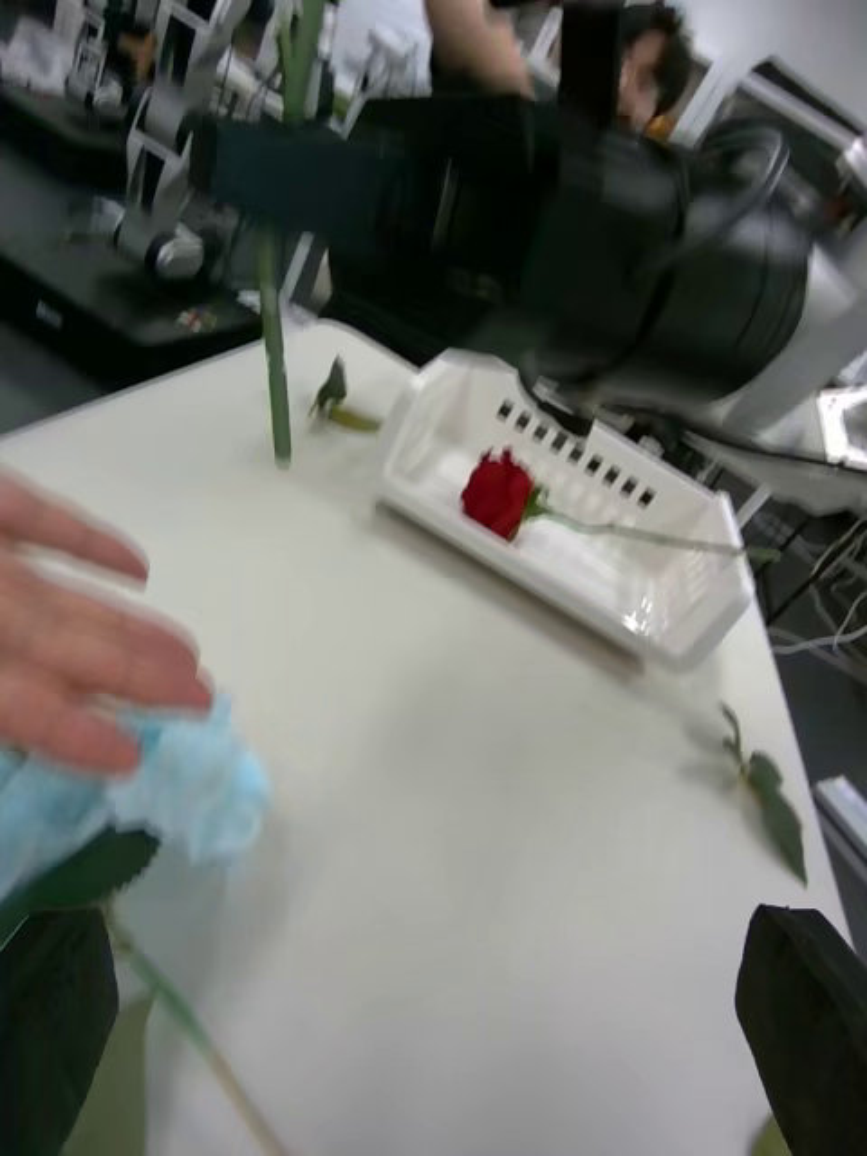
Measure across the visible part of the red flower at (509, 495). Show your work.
Actual span ≈ 6.5 cm
Edge pixels: (472, 477), (530, 506)
Span in the image = √((530 - 472)² + (506 - 477)²) = 65 px
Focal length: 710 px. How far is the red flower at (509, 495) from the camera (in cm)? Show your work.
Depth = focal length × actual span / span in the image = 710 × 6.5 / 65 = 71.0 cm
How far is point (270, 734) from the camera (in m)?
0.421
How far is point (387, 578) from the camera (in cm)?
60.0
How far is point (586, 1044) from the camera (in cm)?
36.4
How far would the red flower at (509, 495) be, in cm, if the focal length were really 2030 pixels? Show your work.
Depth = focal length × actual span / span in the image = 2030 × 6.5 / 65 = 203.0 cm
